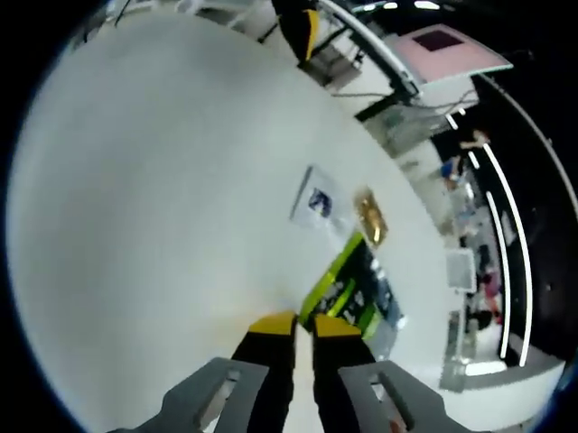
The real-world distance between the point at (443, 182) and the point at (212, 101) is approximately 102.5 inches.
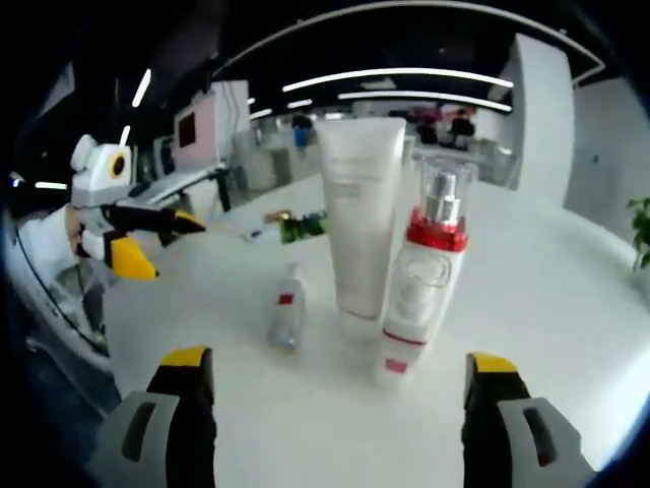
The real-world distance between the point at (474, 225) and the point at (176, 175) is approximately 36.4 inches.
